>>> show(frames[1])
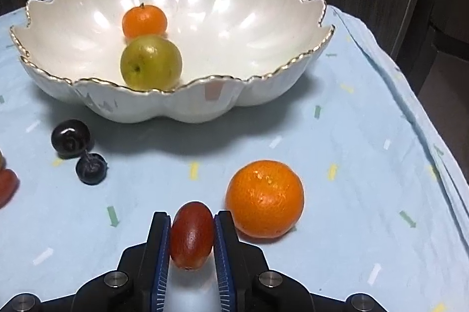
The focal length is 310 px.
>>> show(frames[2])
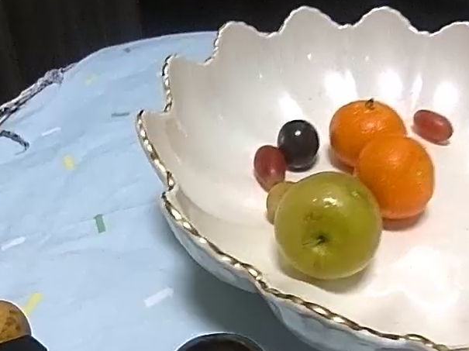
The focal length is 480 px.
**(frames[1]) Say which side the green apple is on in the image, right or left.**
Left

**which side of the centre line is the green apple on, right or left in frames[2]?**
Right

